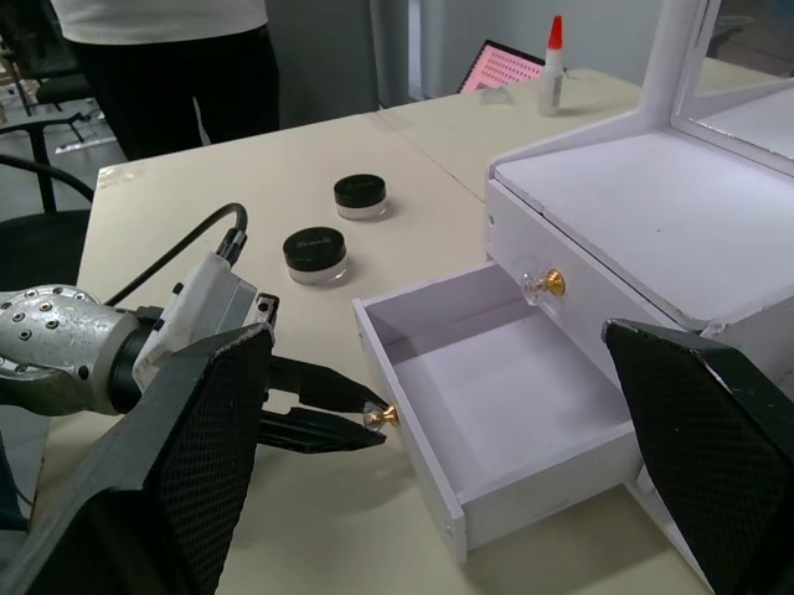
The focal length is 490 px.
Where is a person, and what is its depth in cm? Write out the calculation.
Pixel: (163, 51)
Edge pixels: (88, 81), (270, 45)
Apparent size = √((270 - 88)² + (81 - 45)²) = 186 px
Physical size ≈ 33.8 cm
Distance = focal length · physical size / apparent size = 490 · 33.8 / 186 = 89.0 cm
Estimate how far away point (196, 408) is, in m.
0.07
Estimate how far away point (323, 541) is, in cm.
24.8
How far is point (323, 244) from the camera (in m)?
0.41
